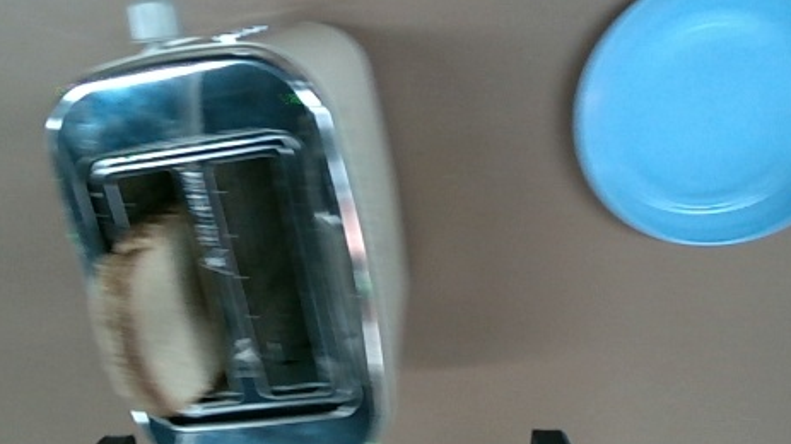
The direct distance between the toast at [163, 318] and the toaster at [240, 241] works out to 5.4 cm.
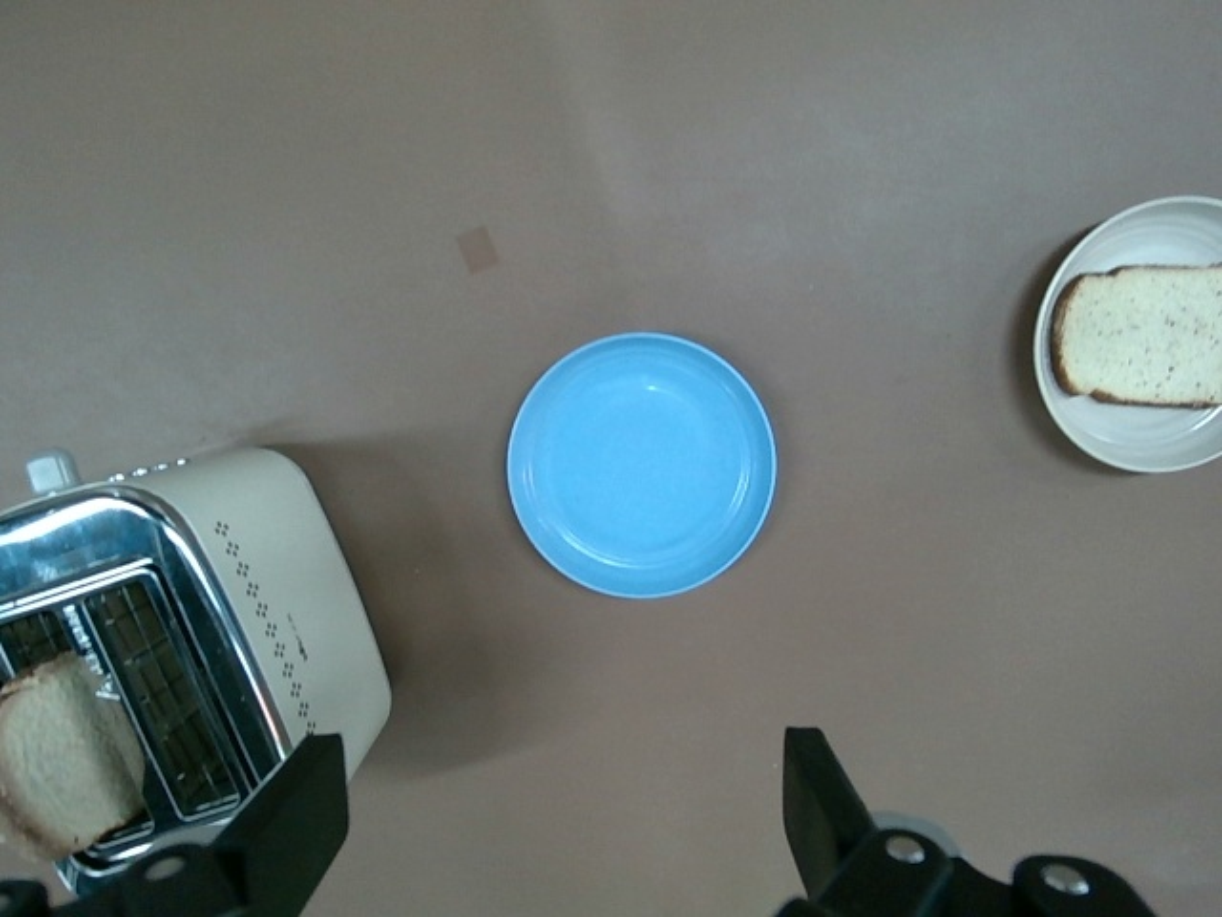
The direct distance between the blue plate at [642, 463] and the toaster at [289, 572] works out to 25.6 cm.
